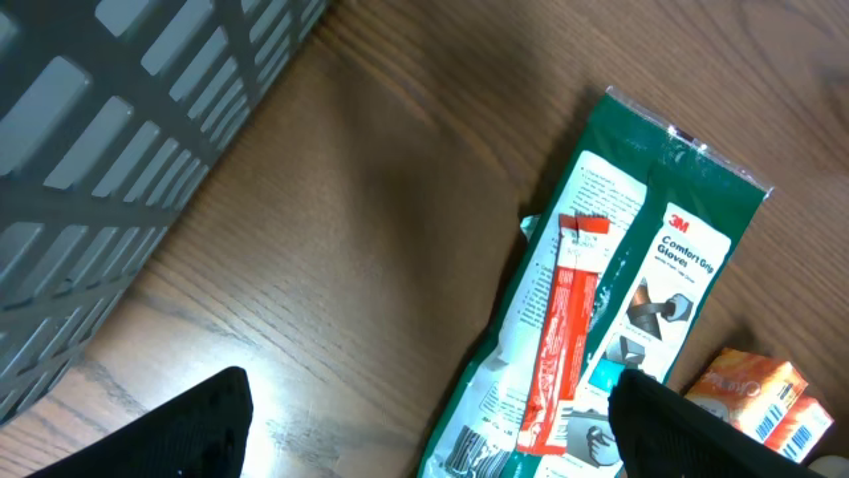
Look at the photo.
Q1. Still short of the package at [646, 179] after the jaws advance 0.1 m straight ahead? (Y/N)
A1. Y

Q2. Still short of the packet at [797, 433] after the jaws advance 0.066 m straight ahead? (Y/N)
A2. Y

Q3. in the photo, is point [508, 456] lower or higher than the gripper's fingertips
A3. lower

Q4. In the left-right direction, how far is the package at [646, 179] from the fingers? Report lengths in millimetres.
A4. 141 mm right

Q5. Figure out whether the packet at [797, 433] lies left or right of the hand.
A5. right

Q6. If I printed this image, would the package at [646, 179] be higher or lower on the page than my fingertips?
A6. higher

